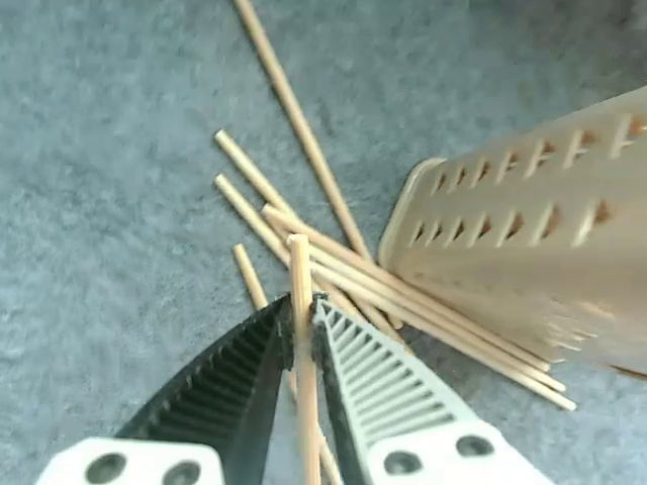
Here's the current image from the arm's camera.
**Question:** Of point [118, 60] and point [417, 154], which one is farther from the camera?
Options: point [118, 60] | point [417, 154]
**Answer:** point [417, 154]

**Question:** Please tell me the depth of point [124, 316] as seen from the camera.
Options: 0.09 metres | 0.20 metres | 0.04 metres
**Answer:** 0.20 metres

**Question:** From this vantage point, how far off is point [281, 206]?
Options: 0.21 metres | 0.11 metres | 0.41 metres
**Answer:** 0.21 metres

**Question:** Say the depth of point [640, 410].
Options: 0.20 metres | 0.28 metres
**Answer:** 0.28 metres

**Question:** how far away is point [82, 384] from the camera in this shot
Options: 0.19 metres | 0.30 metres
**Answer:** 0.19 metres

